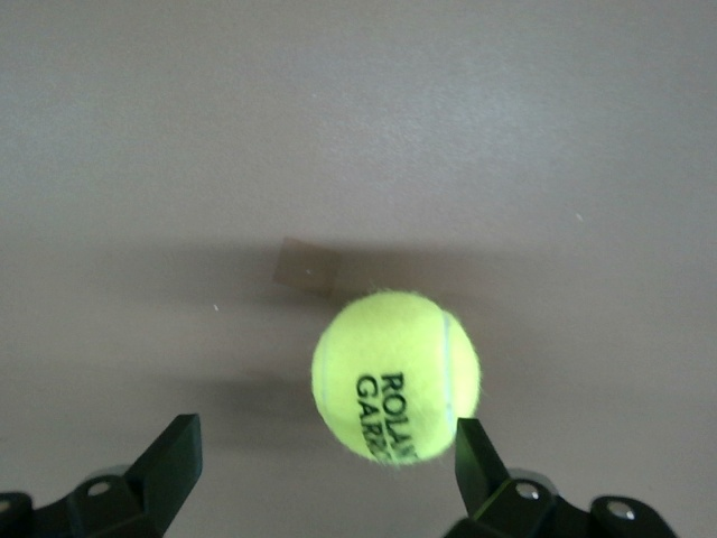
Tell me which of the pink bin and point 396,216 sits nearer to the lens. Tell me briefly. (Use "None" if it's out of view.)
None
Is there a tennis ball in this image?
Yep
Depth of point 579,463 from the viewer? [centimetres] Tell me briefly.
The estimated depth of point 579,463 from the camera is 21.5 centimeters.
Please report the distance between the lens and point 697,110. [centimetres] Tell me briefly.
The z-distance from the camera to point 697,110 is 18.6 centimeters.
